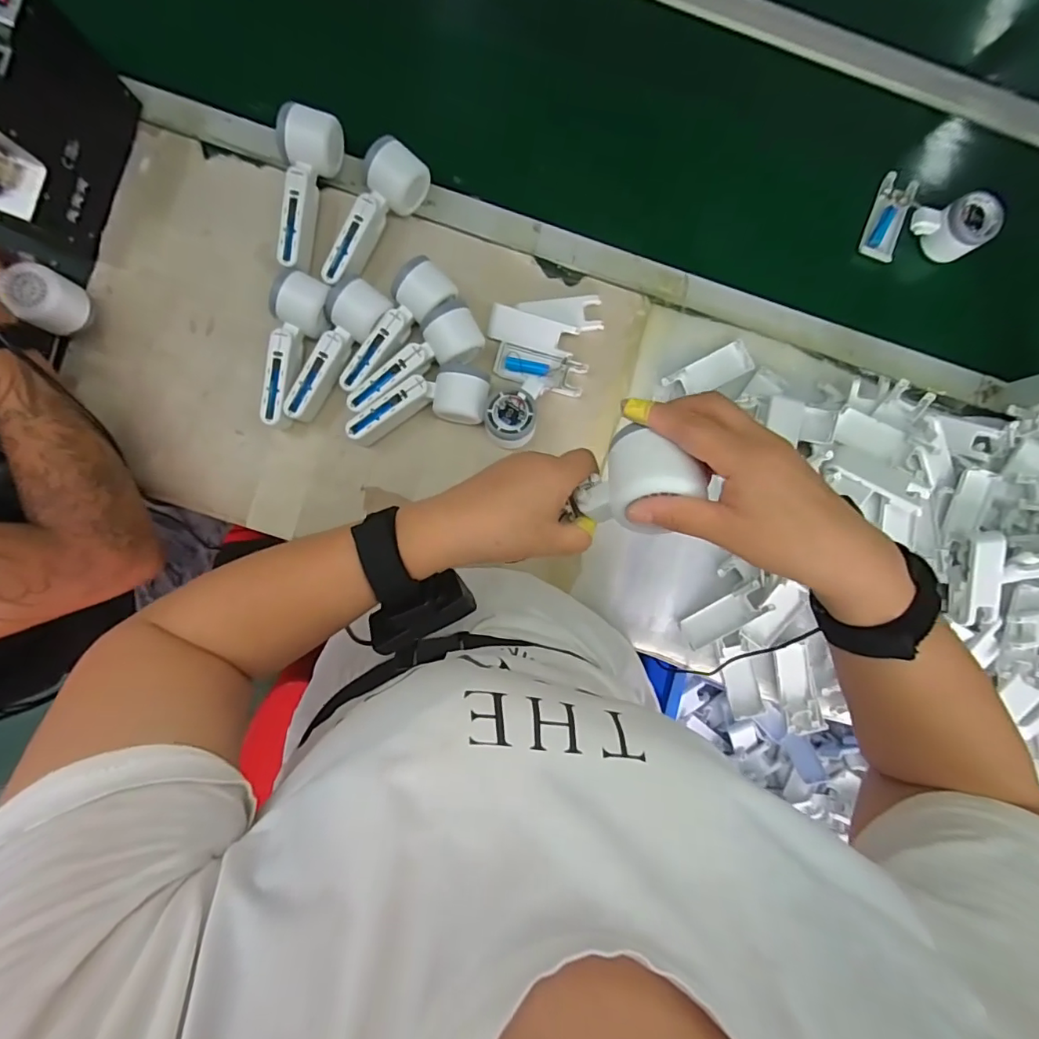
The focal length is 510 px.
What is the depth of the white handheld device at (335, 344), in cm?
57.6
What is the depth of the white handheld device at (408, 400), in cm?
58.2
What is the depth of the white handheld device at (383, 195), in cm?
57.0
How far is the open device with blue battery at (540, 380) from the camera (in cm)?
58.5
